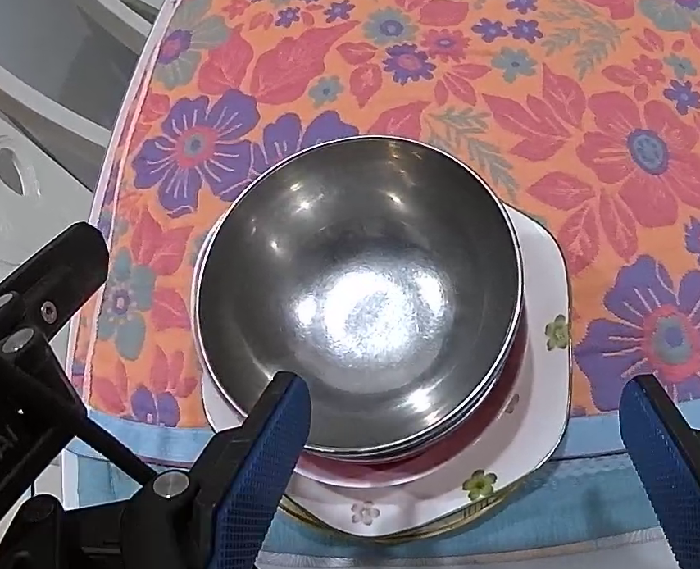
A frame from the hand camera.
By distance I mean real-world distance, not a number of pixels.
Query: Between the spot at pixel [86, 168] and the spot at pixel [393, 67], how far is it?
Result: 0.385 m
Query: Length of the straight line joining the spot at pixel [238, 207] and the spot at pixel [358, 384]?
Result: 0.083 m
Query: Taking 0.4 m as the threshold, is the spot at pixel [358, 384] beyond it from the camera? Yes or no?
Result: No
